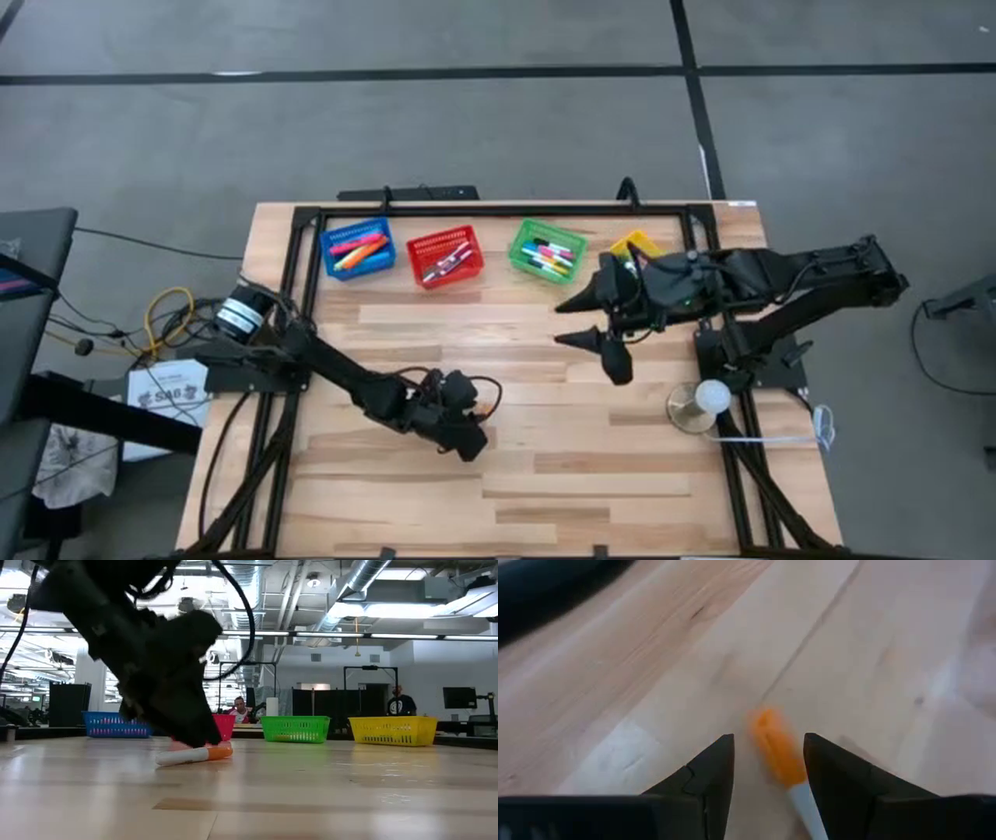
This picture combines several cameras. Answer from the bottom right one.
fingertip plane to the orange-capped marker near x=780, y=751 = 0.8 cm
